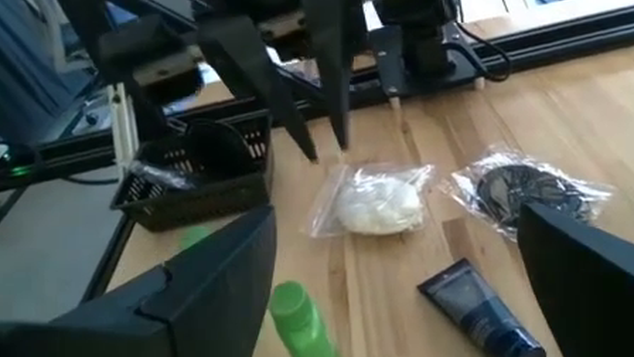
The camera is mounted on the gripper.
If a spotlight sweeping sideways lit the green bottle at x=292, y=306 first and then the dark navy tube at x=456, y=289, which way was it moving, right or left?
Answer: Right
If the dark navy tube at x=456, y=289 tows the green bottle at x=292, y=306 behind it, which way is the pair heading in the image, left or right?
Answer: Right
